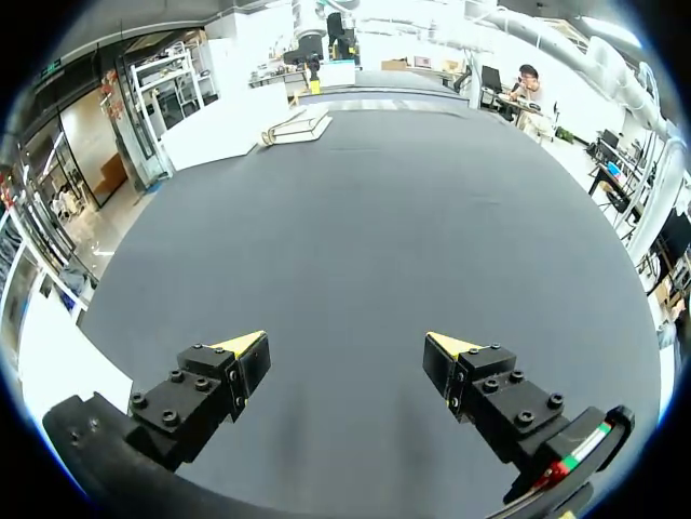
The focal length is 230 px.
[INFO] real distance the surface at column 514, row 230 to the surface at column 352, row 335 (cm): 30.7
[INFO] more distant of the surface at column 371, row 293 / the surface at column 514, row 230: surface at column 514, row 230
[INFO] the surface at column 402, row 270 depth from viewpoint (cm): 27.2
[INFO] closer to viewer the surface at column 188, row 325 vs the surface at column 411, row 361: surface at column 411, row 361
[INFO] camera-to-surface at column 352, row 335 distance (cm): 22.6
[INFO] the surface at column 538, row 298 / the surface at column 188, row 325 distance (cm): 46.5
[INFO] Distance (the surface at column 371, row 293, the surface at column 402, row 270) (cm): 4.9
